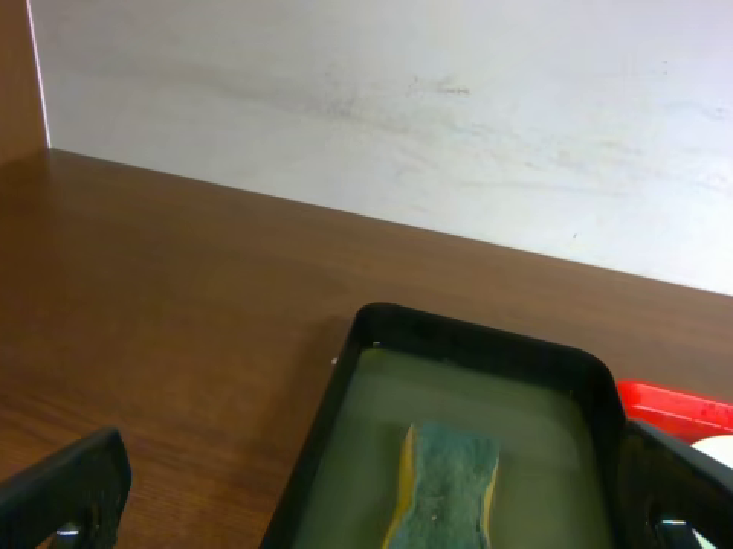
Operator: In this image, how far are the gripper's fingertips from the sponge (centimeters)? Roughly is fine. Say it as you would aloud.
Robot: Twenty centimetres
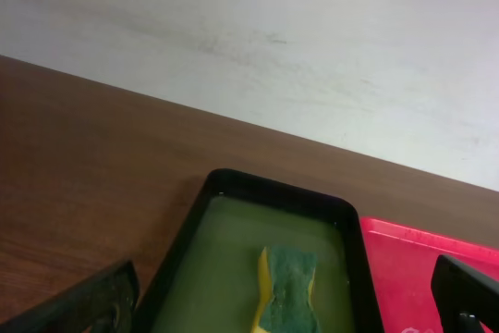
Operator: In this image, how far are the gripper's fingertips from the sponge (centimeters)? Roughly is fine. Say it as you would aloud.
Robot: Seventeen centimetres
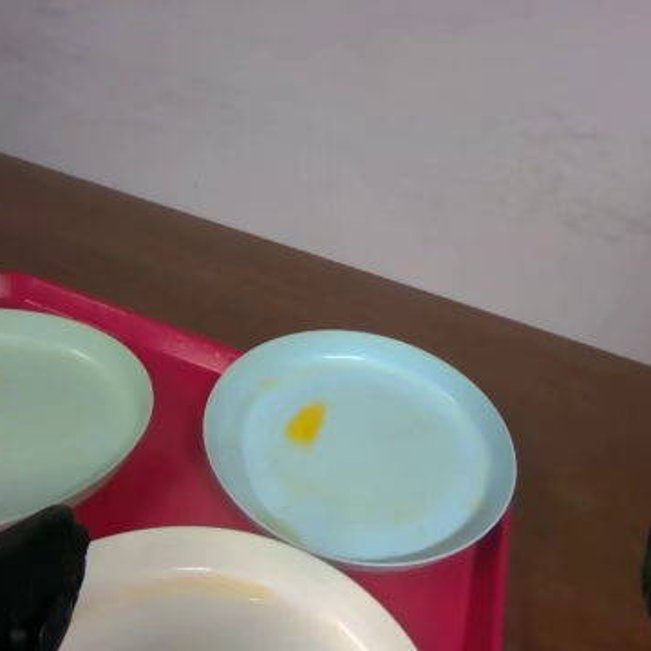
Operator: In this image, how far are the gripper's fingertips from the plate at (358, 445) (centimeters)? Roughly is fine. Say it as you would aloud.
Robot: Twenty-eight centimetres
